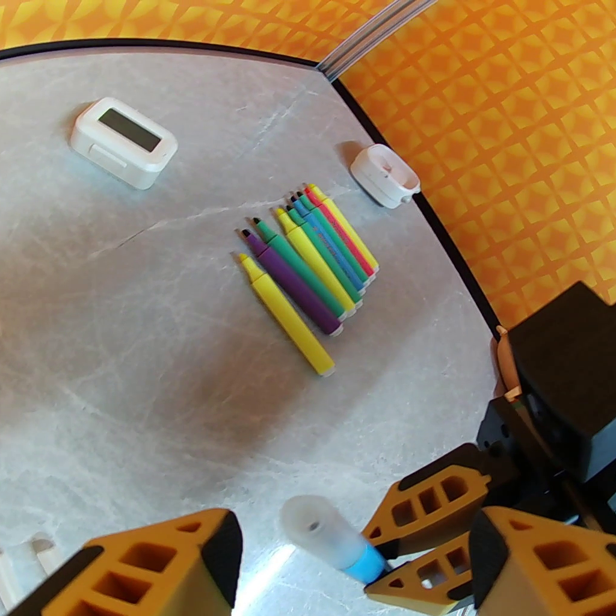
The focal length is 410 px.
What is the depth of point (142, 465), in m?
0.204
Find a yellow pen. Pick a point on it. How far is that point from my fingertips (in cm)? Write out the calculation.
Where the fingertips would meet: at (325, 510), depth ≈ 9.2 cm
Yellow pen: at (263, 285), depth ≈ 31.8 cm
Ahead = object depth - fingertip depth = 31.8 - 9.2 = 22.6 cm
Right of the fingertips ≈ -6.0 cm
Down from the fingertips ≈ -7.6 cm
Distance = √(ahead² + right² + down²) = √(22.6² + (-6.0)² + (-7.6)²) = 24.6 cm
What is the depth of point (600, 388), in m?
0.084
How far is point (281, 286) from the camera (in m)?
0.343
